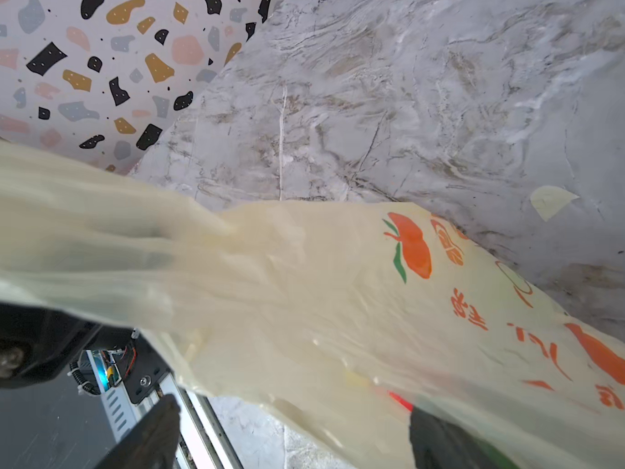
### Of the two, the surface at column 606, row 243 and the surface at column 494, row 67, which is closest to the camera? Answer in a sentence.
In the depth comparison of the surface at column 606, row 243 and the surface at column 494, row 67, the closer one is the surface at column 606, row 243.

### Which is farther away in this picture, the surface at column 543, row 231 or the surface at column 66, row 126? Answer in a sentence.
For the surface at column 543, row 231 versus the surface at column 66, row 126, the deeper object is the surface at column 66, row 126.

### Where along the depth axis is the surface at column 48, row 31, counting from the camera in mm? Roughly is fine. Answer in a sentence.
Judging by eye, the surface at column 48, row 31 is 429mm from the camera.

